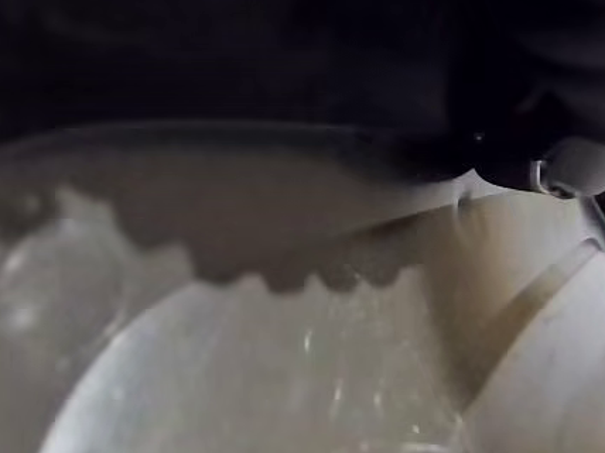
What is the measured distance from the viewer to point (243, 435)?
0.073m

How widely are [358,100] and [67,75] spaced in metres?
0.050

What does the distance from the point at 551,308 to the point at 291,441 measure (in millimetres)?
100

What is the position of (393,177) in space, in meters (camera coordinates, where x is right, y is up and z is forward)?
(0.022, 0.012, 0.104)

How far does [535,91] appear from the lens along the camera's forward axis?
0.083m

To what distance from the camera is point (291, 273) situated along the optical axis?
0.087m

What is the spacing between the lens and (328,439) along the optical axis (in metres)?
0.082

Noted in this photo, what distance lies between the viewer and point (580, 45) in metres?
0.065

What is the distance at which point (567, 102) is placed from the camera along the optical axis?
7.9 centimetres

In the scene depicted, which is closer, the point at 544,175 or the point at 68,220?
the point at 68,220

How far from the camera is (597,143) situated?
0.273 feet

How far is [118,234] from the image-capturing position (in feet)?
0.231

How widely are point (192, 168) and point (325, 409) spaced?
5.1 cm

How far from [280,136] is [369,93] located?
2.0 centimetres

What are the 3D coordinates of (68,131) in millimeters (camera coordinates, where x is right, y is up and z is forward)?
(-34, 14, 68)

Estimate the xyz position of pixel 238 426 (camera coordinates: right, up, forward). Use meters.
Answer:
(-0.010, -0.032, 0.073)

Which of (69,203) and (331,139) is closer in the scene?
(69,203)

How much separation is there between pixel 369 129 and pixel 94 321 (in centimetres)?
6.3

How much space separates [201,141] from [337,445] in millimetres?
61

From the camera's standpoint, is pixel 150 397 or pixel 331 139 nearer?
pixel 150 397

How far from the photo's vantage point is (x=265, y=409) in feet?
0.250
